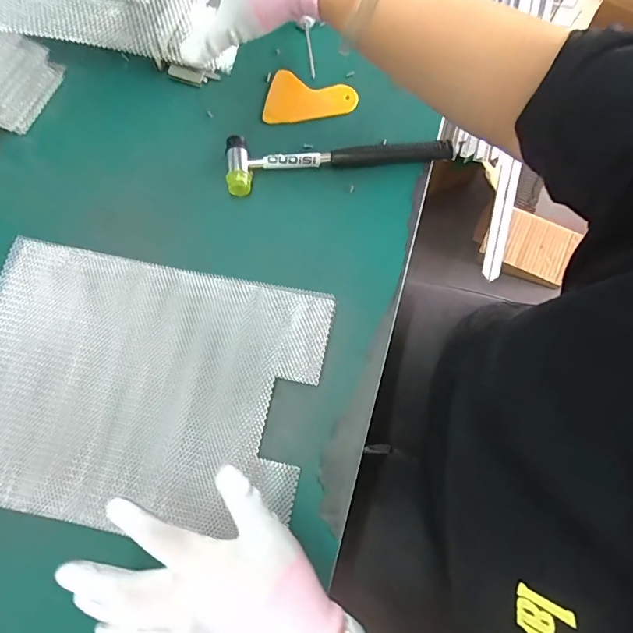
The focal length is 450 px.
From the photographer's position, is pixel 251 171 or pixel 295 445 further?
pixel 251 171

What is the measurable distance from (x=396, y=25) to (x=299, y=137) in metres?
0.179

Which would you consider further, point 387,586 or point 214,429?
point 387,586

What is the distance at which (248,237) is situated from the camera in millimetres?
477

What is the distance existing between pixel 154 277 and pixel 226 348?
0.354 feet

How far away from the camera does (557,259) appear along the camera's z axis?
2.707 ft

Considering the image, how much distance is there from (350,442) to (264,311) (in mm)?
151

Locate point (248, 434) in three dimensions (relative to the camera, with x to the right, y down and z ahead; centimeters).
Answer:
(-6.3, 11.0, 41.8)

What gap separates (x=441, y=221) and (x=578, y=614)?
1127 mm

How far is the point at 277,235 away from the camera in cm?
47.3

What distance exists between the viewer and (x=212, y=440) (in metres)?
0.416

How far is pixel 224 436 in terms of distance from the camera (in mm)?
417

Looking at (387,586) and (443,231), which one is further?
(443,231)

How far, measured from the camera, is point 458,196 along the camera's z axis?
1.210 meters

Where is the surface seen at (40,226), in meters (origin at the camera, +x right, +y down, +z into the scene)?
(-0.309, -0.101, 0.503)

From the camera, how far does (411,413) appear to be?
1.838 feet

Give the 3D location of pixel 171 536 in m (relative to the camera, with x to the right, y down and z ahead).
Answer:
(-0.100, 0.151, 0.308)

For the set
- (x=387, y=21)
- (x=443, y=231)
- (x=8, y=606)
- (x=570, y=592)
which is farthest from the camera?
(x=443, y=231)

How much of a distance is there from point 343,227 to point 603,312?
26.4cm

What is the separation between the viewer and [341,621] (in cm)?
30.4

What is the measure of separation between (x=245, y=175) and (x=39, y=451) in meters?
0.332

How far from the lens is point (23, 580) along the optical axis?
1.321 ft

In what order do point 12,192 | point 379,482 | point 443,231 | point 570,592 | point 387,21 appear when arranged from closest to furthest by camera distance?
point 570,592 → point 387,21 → point 12,192 → point 379,482 → point 443,231
